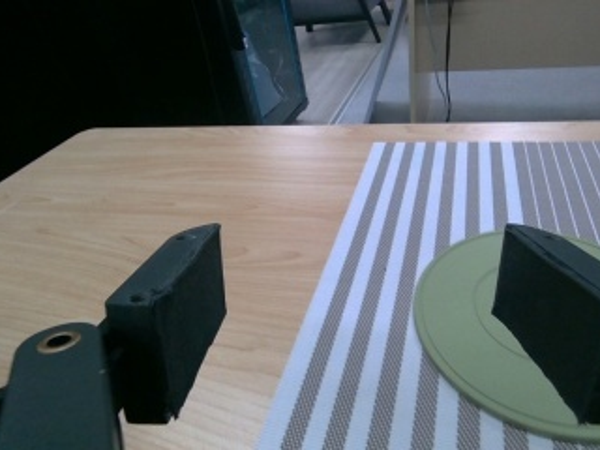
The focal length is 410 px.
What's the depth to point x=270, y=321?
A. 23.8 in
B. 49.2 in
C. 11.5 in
C
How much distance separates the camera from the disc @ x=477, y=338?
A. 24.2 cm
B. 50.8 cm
A
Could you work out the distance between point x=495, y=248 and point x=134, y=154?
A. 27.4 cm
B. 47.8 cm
B
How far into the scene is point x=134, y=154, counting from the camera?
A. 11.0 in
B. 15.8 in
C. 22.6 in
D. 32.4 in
C
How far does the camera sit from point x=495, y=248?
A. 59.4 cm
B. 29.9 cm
B
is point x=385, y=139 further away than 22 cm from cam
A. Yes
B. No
A
